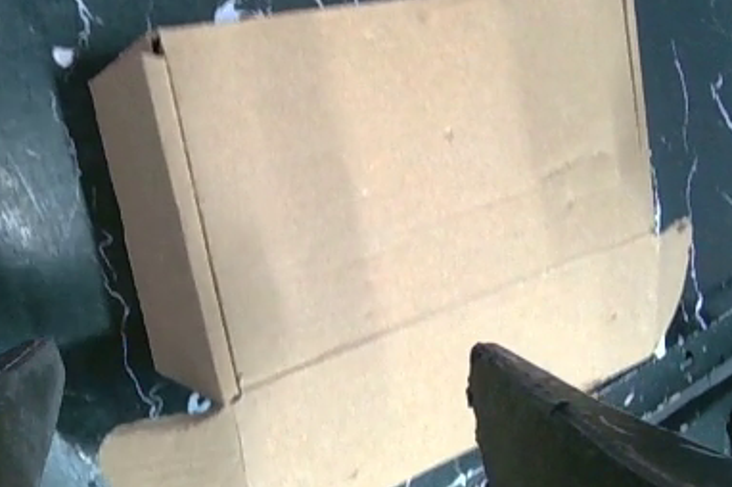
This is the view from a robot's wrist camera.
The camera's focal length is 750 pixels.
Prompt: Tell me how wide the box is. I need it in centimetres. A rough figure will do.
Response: 14 cm.

